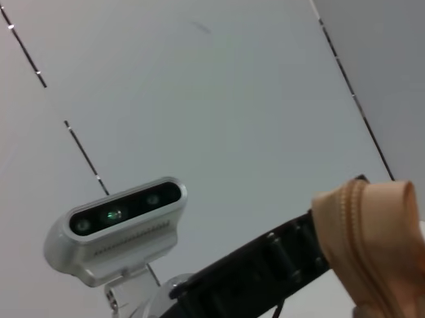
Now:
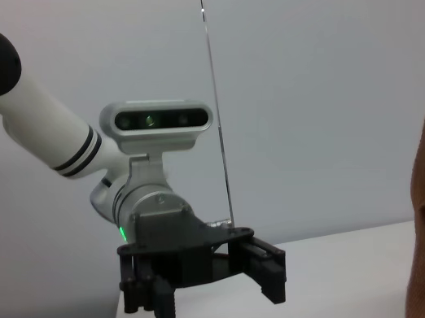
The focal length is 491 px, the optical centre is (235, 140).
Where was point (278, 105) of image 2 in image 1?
[184, 174]
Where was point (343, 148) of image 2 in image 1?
[273, 189]
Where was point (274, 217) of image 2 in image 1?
hidden
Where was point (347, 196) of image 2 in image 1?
hidden
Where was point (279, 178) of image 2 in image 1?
[214, 249]
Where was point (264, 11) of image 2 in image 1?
[130, 78]
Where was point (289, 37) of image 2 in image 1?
[169, 94]
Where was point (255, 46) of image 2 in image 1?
[134, 121]
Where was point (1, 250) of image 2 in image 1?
out of view
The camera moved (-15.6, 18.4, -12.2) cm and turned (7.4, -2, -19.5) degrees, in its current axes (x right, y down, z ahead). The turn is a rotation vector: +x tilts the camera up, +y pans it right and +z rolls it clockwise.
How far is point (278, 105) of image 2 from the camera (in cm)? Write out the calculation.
In image 1: (184, 174)
Lens distortion: small
Corrected for the turn = (184, 174) rotated by (-7.4, 2, 19.5) degrees = (181, 221)
Disparity in y = 221 − 105 = 116 px
Pixels from centre = 221 − 140 = 81 px
Depth = (focal length × move down − pixels from centre × move ahead) ÷ disparity = (491 × 18.4 − 81 × (-12.2)) ÷ 116 = (9034.4 − (-988.2)) ÷ 116 = 10022.6 ÷ 116 = 86.4 cm
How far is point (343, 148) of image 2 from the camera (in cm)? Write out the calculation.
In image 1: (273, 189)
Lens distortion: small
Corrected for the turn = (273, 189) rotated by (-7.4, 2, 19.5) degrees = (261, 266)
Disparity in y = 266 − 148 = 118 px
Pixels from centre = 266 − 140 = 126 px
Depth = (focal length × move down − pixels from centre × move ahead) ÷ disparity = (491 × 18.4 − 126 × (-12.2)) ÷ 118 = (9034.4 − (-1537.2)) ÷ 118 = 10571.6 ÷ 118 = 89.6 cm
